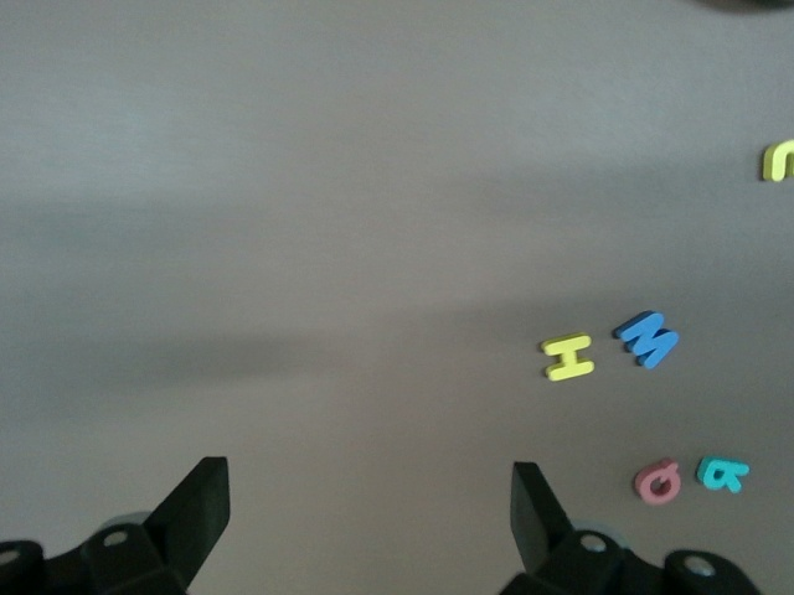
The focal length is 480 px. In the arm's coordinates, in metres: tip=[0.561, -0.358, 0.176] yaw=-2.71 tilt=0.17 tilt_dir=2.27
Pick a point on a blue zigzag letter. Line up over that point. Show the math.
Blue zigzag letter: pixel (643, 335)
Spot straight below the gripper: (374, 327)
Gap right in the image ~ 0.192 m
Gap up in the image ~ -0.011 m
Image right, in the arm's axes = (cos(yaw), sin(yaw)) = (cos(-2.71), sin(-2.71)) = (-0.908, -0.418)
Image up, in the arm's axes = (-sin(yaw), cos(yaw)) = (0.418, -0.908)
Move = gap right * image right + gap up * image up = 0.192 * (-0.908, -0.418) + (-0.011) * (0.418, -0.908) = (-0.179, -0.070) m
Goal = tip + move = (0.561, -0.358) + (-0.179, -0.070) = (0.382, -0.428) m
Length of the move = sqrt((-0.179)**2 + (-0.070)**2) = 0.192 m
Lined up before the move (within 0.02 m)? 0.192 >= 0.02, so no
